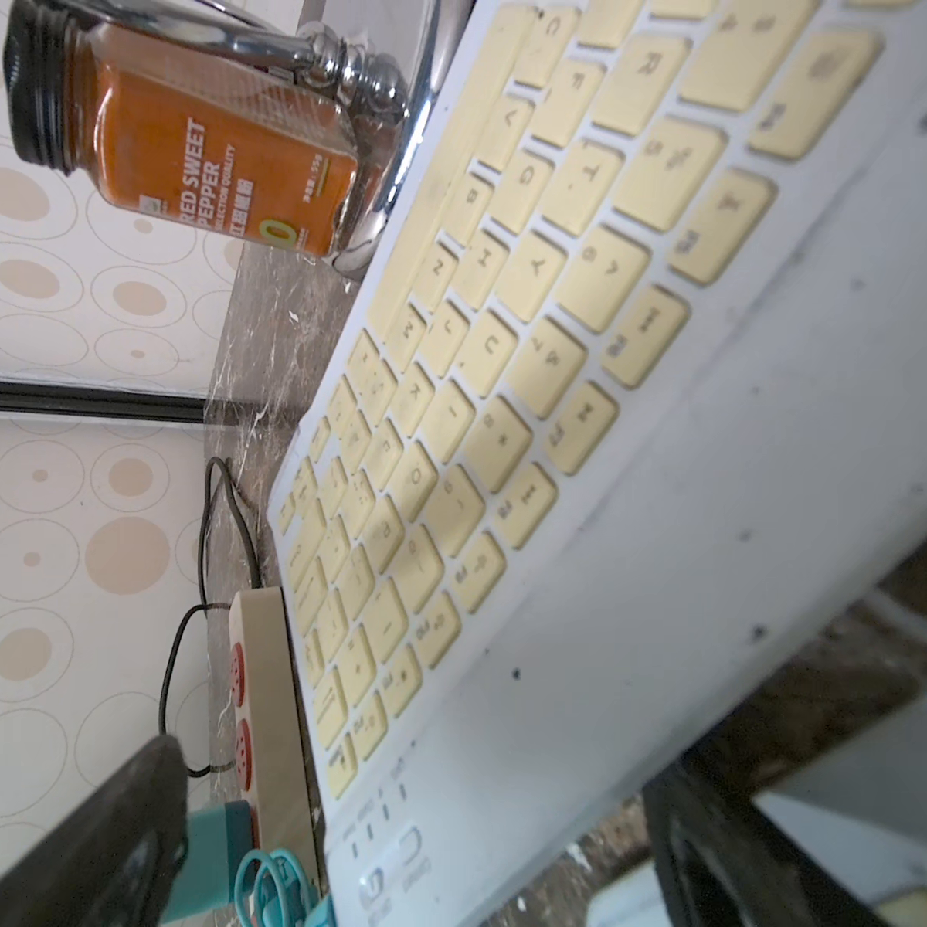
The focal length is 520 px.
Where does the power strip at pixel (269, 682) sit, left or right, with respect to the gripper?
left
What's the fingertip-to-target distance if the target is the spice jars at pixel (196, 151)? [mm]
177 mm
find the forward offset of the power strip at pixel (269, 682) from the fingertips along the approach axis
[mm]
167 mm
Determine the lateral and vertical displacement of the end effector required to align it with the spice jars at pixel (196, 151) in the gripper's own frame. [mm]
left 72 mm, then up 96 mm
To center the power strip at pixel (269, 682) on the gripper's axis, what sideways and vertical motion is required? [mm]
left 91 mm, then down 170 mm
